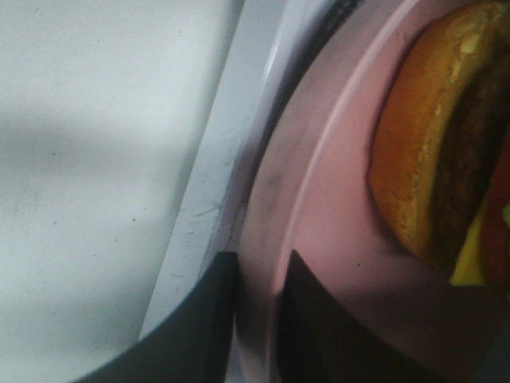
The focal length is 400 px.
What lateral direction should the gripper take to retreat from the burger at x=440, y=169?
left
Is the pink plate at x=353, y=79 at a distance of more than 30 millimeters from the gripper's fingertips, in a straight line?
Yes.
For the burger at x=440, y=169 to reach the pink plate at x=353, y=79, which vertical direction in the image does it need to move?
up
